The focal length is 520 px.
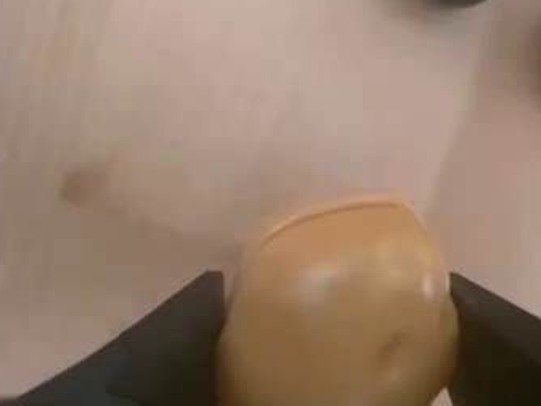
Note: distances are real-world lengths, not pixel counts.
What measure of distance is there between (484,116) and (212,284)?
9.5 centimetres

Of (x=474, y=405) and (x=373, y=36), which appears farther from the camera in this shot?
(x=373, y=36)

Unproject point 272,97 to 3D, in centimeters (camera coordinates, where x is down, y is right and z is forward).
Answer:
(-2.7, 0.1, 13.2)

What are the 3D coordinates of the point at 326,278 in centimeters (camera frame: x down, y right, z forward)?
(1.2, 0.9, 8.3)

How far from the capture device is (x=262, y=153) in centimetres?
13.3

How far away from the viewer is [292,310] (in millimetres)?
84

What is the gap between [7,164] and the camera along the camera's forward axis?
12.2 centimetres

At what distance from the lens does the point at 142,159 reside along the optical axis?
12.8 cm

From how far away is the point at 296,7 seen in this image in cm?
12.9

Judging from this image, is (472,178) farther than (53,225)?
Yes

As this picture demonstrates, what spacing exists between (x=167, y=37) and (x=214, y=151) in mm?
29

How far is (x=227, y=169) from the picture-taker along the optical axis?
0.434 feet

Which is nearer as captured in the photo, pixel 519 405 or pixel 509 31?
pixel 519 405

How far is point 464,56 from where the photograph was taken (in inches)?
5.52

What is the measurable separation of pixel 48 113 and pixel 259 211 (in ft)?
0.18

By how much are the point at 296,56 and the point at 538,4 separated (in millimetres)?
71

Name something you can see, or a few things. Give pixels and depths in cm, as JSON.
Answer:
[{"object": "tan potato", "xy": [336, 341], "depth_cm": 8.2}]

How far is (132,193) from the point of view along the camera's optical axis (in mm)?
129
